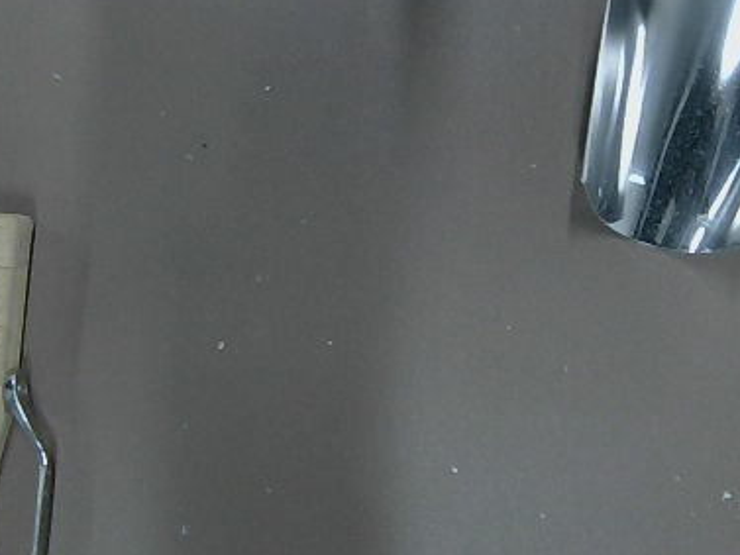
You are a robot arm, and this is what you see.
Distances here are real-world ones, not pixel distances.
Straight-line distance, the spot at [442, 314] to the spot at [311, 69]? Tell me briefly. I'd say 10.8cm.
How distant is the metal scoop at [731, 75] from the spot at [99, 138]? Tell me briefly. approx 23.6cm
Report the depth value at the spot at [197, 306]. Tell me briefly. I'd estimate 35.6cm.
Roughly how far is the spot at [444, 144] from the spot at [238, 202] in the actual scene? Tell me briefly. Around 8.3cm.
From where the camera stands, is the metal scoop at [731, 75] or the spot at [238, 202] closer? Tell me briefly. The metal scoop at [731, 75] is closer.
